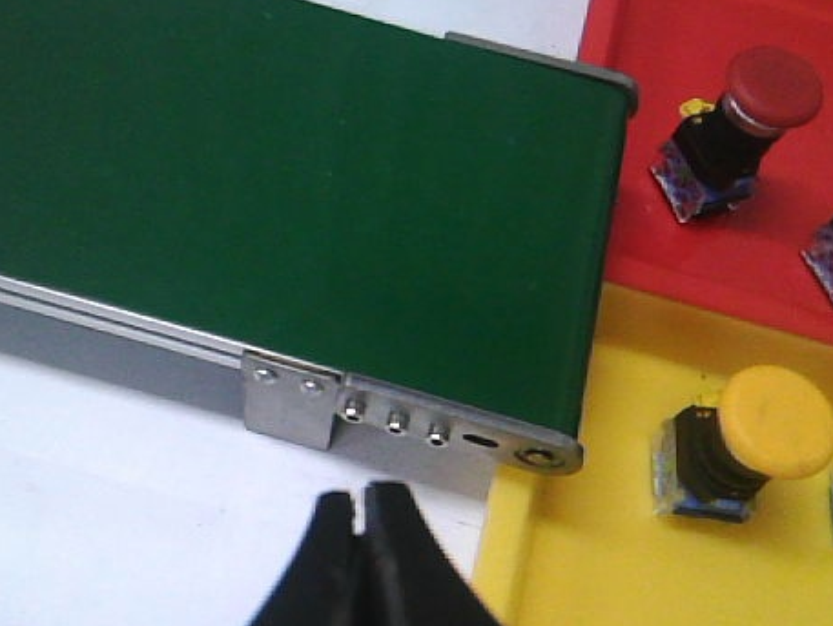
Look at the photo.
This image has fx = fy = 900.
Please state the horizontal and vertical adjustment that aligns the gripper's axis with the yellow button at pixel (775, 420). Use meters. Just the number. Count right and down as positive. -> (0.128, 0.061)
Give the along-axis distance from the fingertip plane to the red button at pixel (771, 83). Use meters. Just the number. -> 0.257
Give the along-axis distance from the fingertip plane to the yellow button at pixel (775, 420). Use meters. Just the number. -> 0.158
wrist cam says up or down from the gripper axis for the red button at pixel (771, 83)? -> up
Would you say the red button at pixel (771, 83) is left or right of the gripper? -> right
